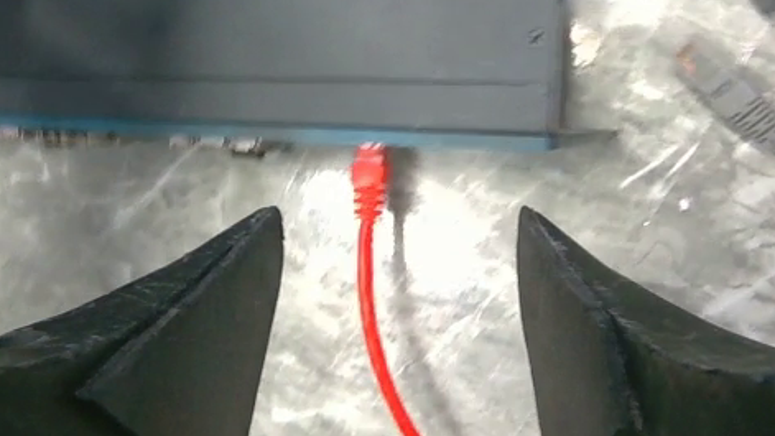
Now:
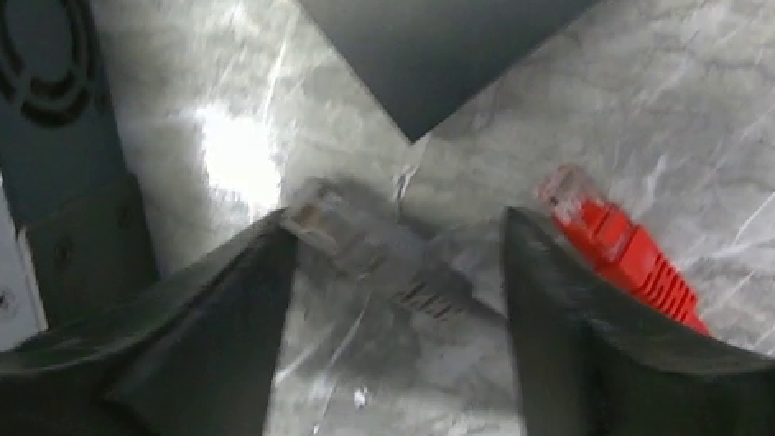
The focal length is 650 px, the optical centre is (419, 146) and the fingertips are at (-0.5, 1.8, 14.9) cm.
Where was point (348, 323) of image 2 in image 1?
[686, 147]
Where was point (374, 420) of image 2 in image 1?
[690, 223]
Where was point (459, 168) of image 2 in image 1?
out of view
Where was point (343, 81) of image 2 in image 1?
out of view
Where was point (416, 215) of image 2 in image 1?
[752, 76]
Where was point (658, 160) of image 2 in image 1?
out of view
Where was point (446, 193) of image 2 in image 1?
out of view
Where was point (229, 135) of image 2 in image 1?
[634, 9]
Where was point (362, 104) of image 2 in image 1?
[727, 0]
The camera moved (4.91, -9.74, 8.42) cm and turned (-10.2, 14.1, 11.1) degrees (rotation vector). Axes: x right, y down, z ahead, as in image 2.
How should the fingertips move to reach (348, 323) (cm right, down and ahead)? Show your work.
Match in image 1: (686, 147)
Lens distortion: small
Corrected for the turn = (686, 147) rotated by (10.2, -14.1, -11.1) degrees = (502, -1)
Parallax in y = -1 - 323 = -324 px
Pixels from centre = -1 - 146 = -147 px
Depth = (focal length · move down - pixels from centre · move ahead) / parallax = (650 · (-9.74) - (-147) · 8.42) / (-324) = (-6331 - (-1237.74)) / (-324) = -5093.26 / (-324) = 15.7 cm
Right of the camera = (x - centre x) · depth / focal length = (348 - 419) · 15.7 / 650 = -1.7 cm
Down from the camera = (y - centre y) · depth / focal length = (323 - 146) · 15.7 / 650 = 4.3 cm
From the fingertips = (right, down, depth) - fingertips = (-1.7, 4.3, 15.7) - (-0.5, 1.8, 14.9) = (-1.2, 2.5, 0.8) cm
Would the fingertips close on that exact spot? no
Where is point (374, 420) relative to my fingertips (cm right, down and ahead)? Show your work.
Match in image 1: (690, 223)
Lens distortion: small
Corrected for the turn = (690, 223) rotated by (10.2, -14.1, -11.1) degrees = (515, 71)
Parallax in y = 71 - 420 = -349 px
Pixels from centre = 71 - 146 = -75 px
Depth = (focal length · move down - pixels from centre · move ahead) / parallax = (650 · (-9.74) - (-75) · 8.42) / (-349) = (-6331 - (-631.5)) / (-349) = -5699.5 / (-349) = 16.3 cm
Right of the camera = (x - centre x) · depth / focal length = (374 - 419) · 16.3 / 650 = -1.1 cm
Down from the camera = (y - centre y) · depth / focal length = (420 - 146) · 16.3 / 650 = 6.9 cm
From the fingertips = (right, down, depth) - fingertips = (-1.1, 6.9, 16.3) - (-0.5, 1.8, 14.9) = (-0.6, 5.1, 1.4) cm
Would the fingertips close on that exact spot? no
